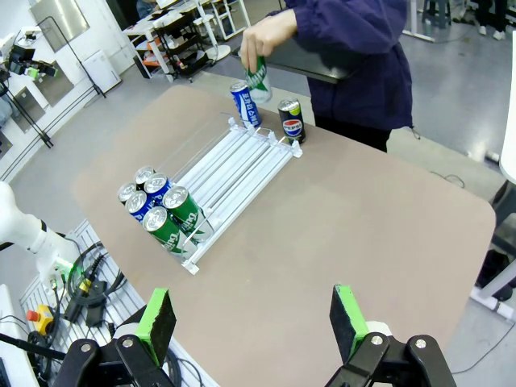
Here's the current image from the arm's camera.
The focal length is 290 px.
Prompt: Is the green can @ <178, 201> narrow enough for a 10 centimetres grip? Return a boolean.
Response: True

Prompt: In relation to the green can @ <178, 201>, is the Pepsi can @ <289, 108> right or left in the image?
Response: Right.

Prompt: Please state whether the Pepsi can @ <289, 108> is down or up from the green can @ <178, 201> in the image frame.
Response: Up.

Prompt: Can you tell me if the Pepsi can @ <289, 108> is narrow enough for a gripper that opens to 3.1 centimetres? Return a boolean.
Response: False

